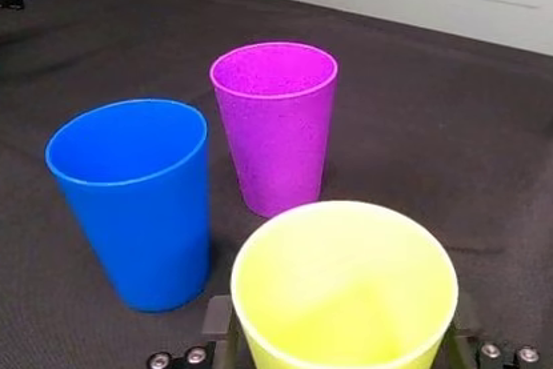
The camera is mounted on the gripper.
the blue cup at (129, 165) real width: 0.054 metres.
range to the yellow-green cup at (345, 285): 0.179 metres.
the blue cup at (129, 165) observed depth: 0.249 metres.
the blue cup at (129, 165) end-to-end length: 0.092 metres.
